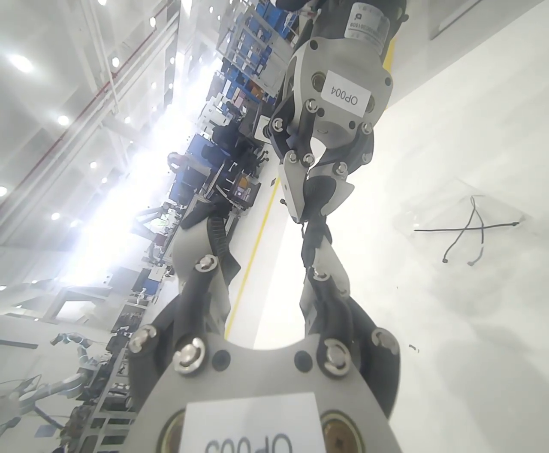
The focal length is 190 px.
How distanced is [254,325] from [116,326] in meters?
4.583

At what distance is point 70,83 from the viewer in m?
4.515

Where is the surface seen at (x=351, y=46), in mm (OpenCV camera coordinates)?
(58, -118, 127)

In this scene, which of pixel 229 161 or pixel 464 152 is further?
pixel 229 161

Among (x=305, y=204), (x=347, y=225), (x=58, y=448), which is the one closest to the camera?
(x=305, y=204)

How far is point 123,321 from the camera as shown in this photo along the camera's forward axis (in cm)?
468.2

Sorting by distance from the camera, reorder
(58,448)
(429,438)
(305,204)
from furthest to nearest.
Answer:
(58,448) → (429,438) → (305,204)

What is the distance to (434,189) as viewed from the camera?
30.4 centimetres

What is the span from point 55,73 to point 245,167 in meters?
4.696

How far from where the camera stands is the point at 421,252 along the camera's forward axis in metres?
0.280

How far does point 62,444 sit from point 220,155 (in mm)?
4998

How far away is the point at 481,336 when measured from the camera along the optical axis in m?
0.200

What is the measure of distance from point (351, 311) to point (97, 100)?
7.514 meters

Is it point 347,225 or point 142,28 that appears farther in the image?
point 142,28

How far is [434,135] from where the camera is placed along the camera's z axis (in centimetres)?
34.1

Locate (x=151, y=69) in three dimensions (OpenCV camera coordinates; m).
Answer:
(-3.305, -4.546, 5.604)

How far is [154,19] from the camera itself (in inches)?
209.85

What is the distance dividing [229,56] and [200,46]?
142.2 centimetres

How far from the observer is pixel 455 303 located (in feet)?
0.747

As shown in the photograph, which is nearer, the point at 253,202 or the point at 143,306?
the point at 253,202

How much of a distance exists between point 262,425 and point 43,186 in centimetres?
719.5

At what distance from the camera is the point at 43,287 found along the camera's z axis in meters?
4.331

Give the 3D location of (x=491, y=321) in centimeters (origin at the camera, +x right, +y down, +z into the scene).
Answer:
(23.7, 10.1, 19.9)
